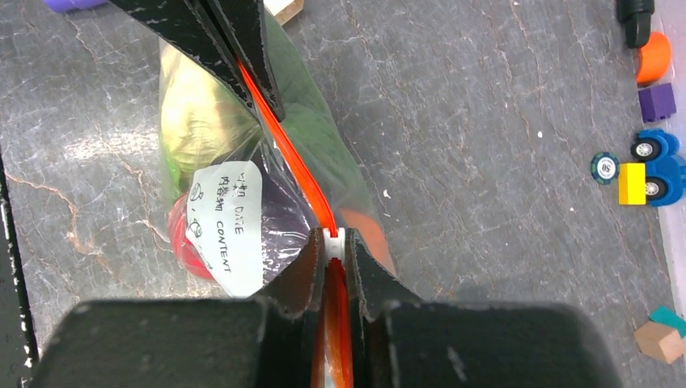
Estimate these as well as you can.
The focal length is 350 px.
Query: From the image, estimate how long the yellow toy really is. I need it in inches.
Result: 2.0
